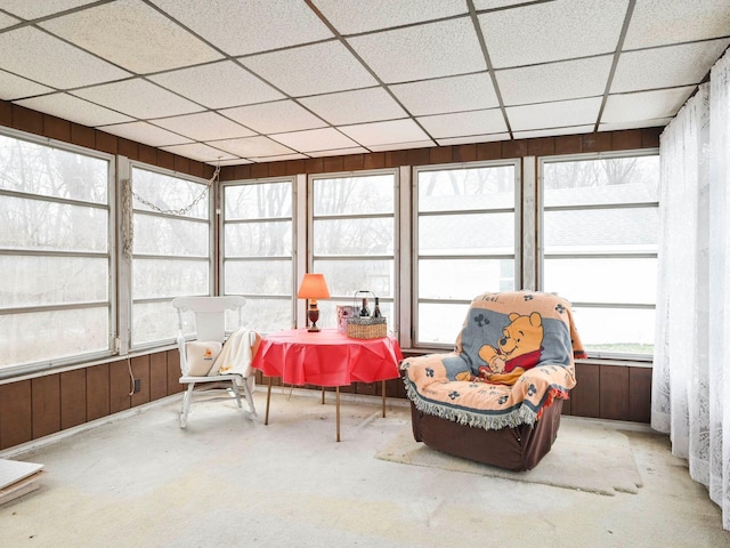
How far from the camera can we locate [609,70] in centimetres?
288

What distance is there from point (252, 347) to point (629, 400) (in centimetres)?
320

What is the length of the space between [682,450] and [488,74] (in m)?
2.83

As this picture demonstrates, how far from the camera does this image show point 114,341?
13.9 ft

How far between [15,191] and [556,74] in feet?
12.4

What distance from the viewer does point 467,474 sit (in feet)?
10.0

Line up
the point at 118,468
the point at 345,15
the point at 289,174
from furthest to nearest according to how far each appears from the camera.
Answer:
the point at 289,174 → the point at 118,468 → the point at 345,15

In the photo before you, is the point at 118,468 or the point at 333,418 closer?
the point at 118,468

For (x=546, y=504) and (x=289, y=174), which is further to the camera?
(x=289, y=174)

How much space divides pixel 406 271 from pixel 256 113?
2048 millimetres

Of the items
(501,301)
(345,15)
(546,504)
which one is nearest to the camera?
(345,15)

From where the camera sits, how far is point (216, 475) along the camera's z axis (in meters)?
3.07

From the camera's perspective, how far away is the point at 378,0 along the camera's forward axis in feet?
6.96

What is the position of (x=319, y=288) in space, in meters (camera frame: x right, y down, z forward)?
(-0.40, 0.13, 4.34)

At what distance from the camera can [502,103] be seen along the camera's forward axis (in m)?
3.47

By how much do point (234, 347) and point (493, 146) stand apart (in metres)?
2.99

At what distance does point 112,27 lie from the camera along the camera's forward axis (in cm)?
236

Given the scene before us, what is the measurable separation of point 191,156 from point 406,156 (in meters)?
2.26

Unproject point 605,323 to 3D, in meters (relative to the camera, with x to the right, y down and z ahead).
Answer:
(2.11, 0.44, 4.25)

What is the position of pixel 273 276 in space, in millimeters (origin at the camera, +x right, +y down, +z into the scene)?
(-1018, 32, 5363)

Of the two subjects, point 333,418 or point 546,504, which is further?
point 333,418

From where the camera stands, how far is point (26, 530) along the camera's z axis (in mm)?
2408

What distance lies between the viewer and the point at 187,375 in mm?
4066
